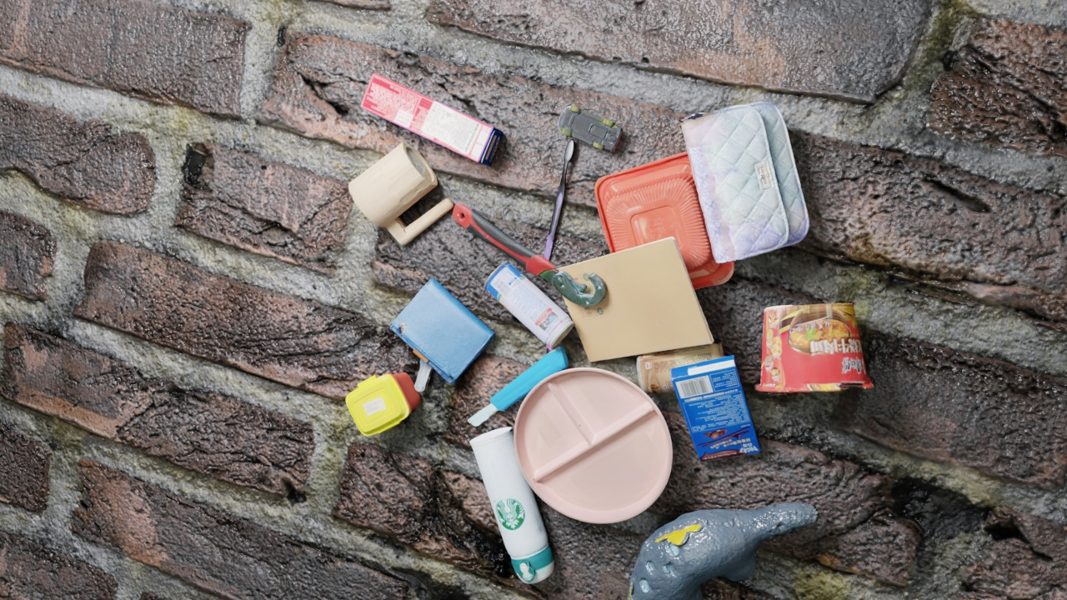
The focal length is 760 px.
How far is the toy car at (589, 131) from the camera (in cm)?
106.8
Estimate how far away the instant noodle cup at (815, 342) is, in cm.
97.7
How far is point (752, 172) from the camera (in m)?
0.938
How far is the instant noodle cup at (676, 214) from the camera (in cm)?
103.4
